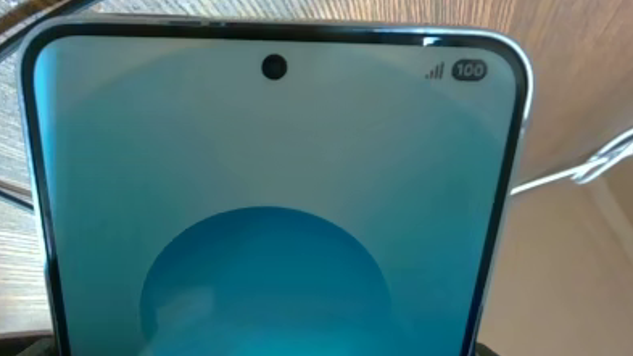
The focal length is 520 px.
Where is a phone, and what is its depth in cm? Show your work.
Pixel: (271, 158)
Edges: (44, 244), (493, 244)
Size in the image = 493 - 44 = 449 px
Real size ≈ 6.8 cm
Distance from the camera = focal length × real size / size in the image = 520 × 6.8 / 449 = 7.9 cm
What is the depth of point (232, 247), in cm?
7.9
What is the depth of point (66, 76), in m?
0.070
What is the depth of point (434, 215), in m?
0.076
